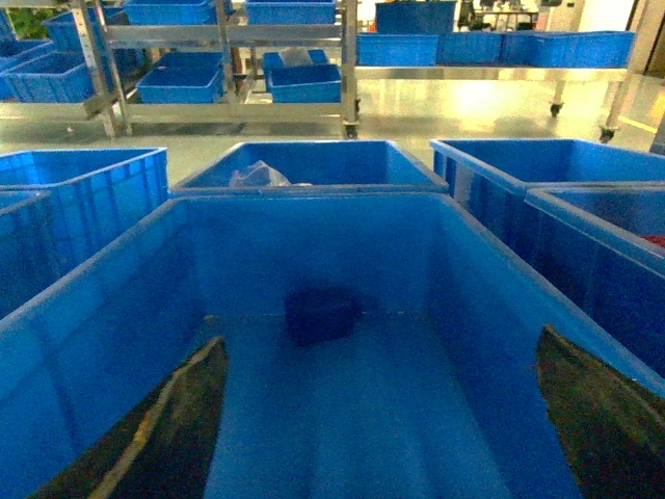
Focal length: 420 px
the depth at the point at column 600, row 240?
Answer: Measured from the camera, the point at column 600, row 240 is 14.1 inches away.
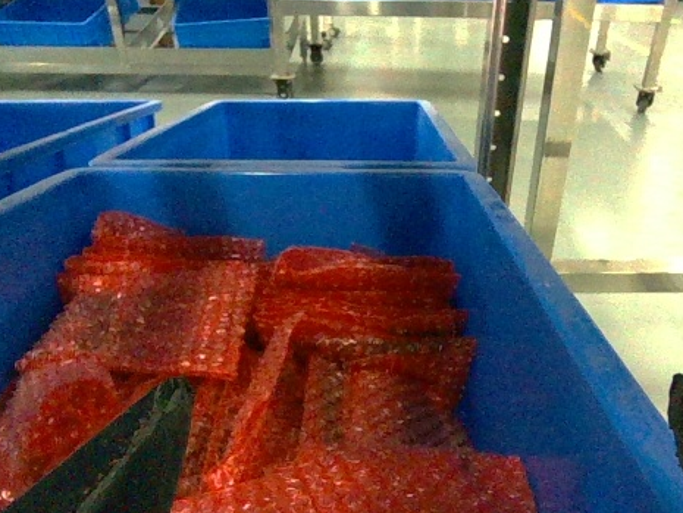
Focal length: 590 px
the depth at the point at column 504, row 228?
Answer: Measured from the camera, the point at column 504, row 228 is 14.2 inches away.
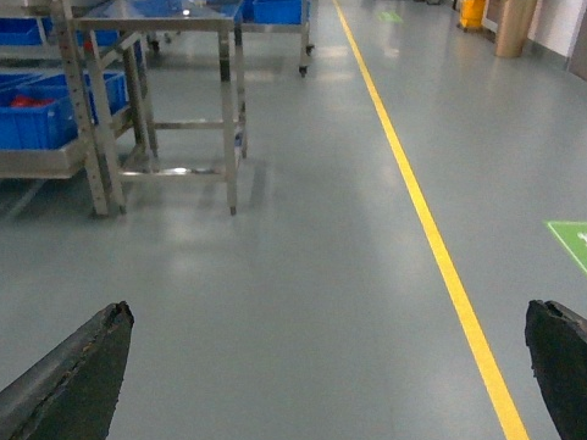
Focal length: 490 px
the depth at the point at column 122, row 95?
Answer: Measured from the camera, the point at column 122, row 95 is 97.9 inches away.
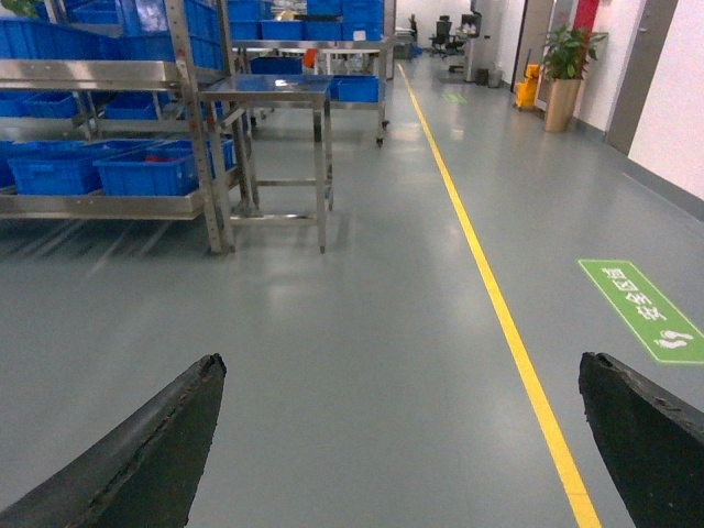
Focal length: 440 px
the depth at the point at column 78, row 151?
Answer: Measured from the camera, the point at column 78, row 151 is 91.8 inches away.
